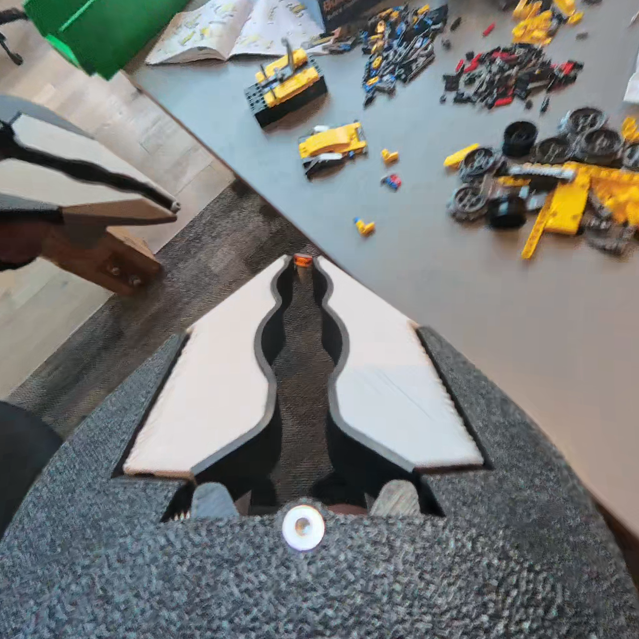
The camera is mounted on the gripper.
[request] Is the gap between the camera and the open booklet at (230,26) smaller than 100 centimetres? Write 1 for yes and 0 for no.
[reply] 1
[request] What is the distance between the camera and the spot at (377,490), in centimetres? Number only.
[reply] 7.4
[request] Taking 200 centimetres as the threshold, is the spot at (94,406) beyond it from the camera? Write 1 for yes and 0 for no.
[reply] 0
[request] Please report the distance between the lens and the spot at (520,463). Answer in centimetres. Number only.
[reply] 6.8
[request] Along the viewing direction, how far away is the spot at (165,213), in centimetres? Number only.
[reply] 22.6
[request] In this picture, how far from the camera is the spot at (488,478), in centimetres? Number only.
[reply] 6.5
